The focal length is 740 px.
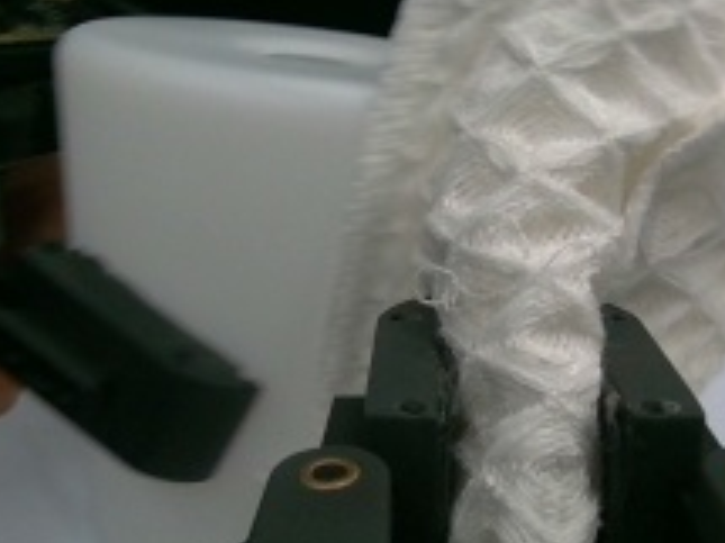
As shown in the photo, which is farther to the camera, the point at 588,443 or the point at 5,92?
the point at 5,92

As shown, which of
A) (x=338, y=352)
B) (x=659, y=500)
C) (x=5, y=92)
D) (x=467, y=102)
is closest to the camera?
(x=659, y=500)

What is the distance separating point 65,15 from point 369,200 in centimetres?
9.0

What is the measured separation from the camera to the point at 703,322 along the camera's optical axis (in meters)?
0.126

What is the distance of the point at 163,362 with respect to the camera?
10.5cm

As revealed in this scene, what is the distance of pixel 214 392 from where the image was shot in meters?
0.108

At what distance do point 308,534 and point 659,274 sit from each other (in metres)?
0.079

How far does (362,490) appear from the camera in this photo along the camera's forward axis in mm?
68

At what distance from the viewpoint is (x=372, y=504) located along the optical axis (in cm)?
6.6

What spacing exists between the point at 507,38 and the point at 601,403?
0.049m

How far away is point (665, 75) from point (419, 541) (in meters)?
0.072

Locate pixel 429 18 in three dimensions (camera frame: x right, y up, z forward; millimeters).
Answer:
(10, 37, 110)

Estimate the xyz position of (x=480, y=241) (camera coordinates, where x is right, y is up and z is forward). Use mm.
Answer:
(15, 4, 92)

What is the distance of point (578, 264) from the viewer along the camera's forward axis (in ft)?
0.291

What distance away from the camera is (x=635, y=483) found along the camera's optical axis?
7.4 centimetres

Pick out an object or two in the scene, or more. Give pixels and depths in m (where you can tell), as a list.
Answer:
- cup (200, 133)
- twisted cloth (574, 170): 0.093 m

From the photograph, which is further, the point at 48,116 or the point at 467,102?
the point at 48,116

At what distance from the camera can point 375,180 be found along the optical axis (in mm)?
110
